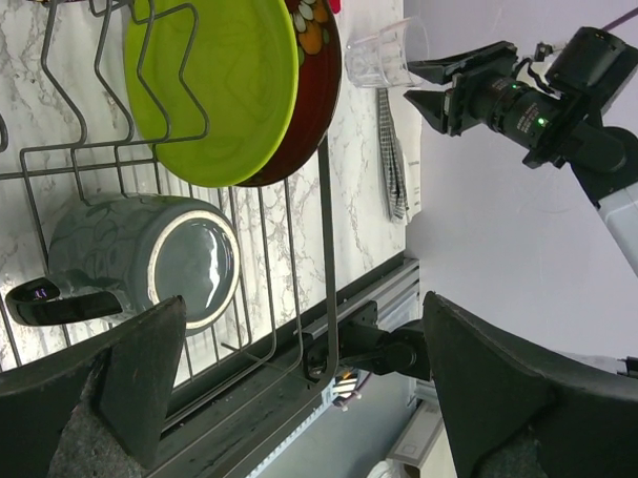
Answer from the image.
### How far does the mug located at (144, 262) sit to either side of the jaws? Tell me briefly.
Best guess: 8.4 centimeters left.

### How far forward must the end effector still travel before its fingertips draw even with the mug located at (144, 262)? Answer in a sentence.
It's 5.4 centimeters.

